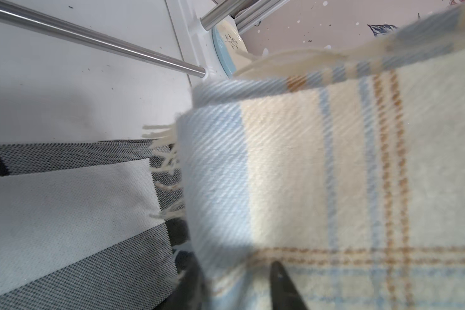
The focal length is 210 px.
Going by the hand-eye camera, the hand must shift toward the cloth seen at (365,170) up.
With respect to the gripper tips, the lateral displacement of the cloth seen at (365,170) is 48 mm to the right.
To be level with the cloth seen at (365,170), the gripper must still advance 5 mm.
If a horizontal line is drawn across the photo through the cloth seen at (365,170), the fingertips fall below it.
